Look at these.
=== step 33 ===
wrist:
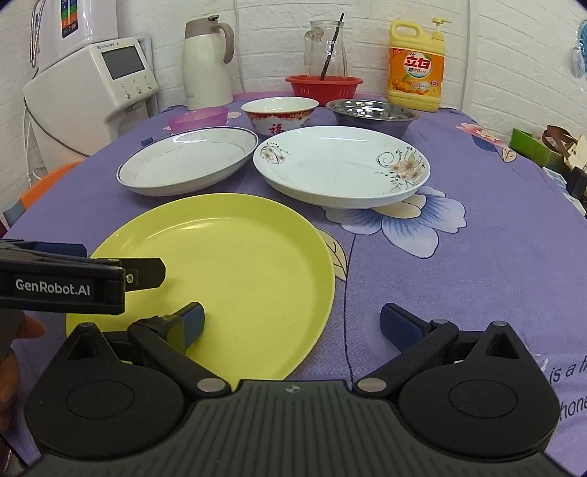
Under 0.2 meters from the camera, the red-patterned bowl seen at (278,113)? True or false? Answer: False
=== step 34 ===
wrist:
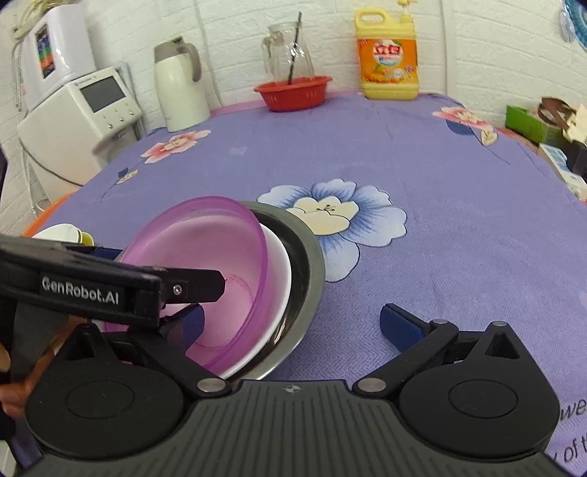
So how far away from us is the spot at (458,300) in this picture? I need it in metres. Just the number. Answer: 0.146
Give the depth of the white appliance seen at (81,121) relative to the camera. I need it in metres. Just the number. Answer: 0.524
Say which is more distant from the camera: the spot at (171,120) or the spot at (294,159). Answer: spot at (171,120)
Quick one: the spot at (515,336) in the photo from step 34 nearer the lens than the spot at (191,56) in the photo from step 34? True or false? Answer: True
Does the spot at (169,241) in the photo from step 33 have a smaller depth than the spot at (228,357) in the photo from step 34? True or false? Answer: False
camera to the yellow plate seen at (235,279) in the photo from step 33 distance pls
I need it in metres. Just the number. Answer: 0.178
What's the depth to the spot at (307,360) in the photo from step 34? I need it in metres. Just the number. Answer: 0.138
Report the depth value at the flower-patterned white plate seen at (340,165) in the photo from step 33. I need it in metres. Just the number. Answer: 0.301
